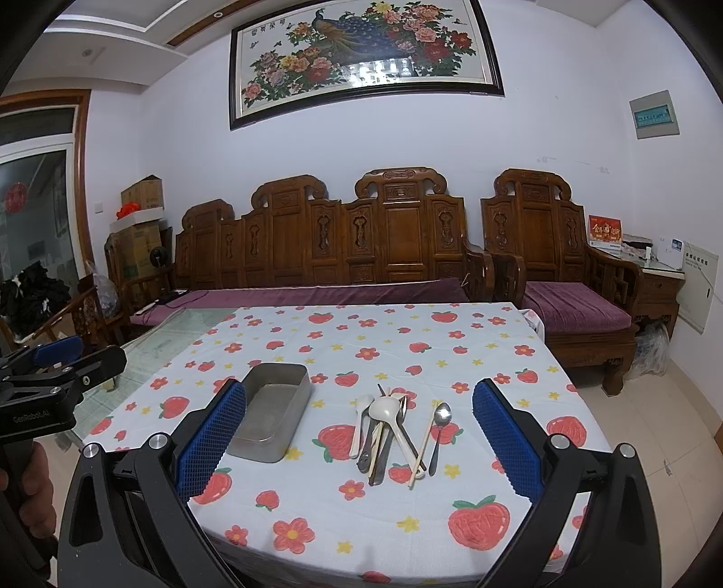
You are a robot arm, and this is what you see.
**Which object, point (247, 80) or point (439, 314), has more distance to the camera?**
point (247, 80)

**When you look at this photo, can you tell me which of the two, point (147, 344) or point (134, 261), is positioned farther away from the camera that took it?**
point (134, 261)

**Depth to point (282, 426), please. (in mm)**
384

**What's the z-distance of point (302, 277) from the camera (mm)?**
1661

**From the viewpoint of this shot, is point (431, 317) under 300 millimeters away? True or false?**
False

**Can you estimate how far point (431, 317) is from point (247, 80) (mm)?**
1990

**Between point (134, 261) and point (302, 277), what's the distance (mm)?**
1339

